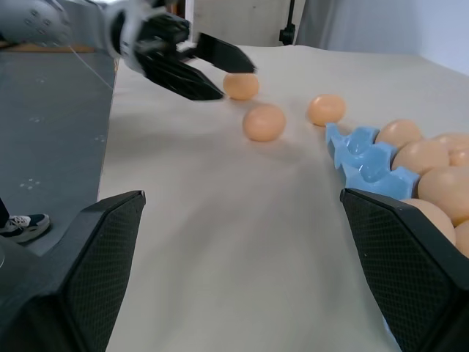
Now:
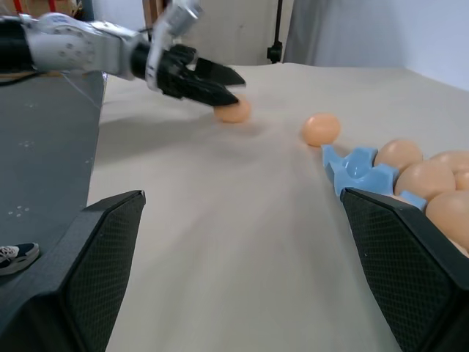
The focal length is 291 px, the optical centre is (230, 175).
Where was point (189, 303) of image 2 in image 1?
[194, 255]
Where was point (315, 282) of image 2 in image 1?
[310, 244]
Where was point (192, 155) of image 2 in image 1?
[201, 128]
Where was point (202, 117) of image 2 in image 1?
hidden
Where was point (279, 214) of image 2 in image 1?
[281, 184]
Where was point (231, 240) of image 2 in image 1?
[235, 204]
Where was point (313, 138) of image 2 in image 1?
[318, 118]
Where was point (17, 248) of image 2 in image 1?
[28, 218]
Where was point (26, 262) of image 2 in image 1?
[36, 231]
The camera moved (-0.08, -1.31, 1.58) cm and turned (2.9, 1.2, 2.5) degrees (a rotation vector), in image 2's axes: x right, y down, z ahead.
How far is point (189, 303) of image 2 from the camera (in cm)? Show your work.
In image 1: (194, 255)
Lens distortion: small
With the camera's turn undone = (194, 255) rotated by (-2.9, -1.2, -2.5) degrees = (191, 273)
Parallax in y = 273 - 303 = -30 px
Pixels from centre = 273 - 175 = 98 px
Depth = (focal length * move down - pixels from centre * move ahead) / parallax = (291 * (-1.31) - 98 * 1.58) / (-30) = (-381.21 - 154.84) / (-30) = -536.05 / (-30) = 17.9 cm
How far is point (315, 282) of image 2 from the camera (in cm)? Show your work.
In image 1: (310, 244)
Lens distortion: small
With the camera's turn undone = (310, 244) rotated by (-2.9, -1.2, -2.5) degrees = (308, 256)
Parallax in y = 256 - 282 = -26 px
Pixels from centre = 256 - 175 = 81 px
Depth = (focal length * move down - pixels from centre * move ahead) / parallax = (291 * (-1.31) - 81 * 1.58) / (-26) = (-381.21 - 127.98) / (-26) = -509.19 / (-26) = 19.6 cm
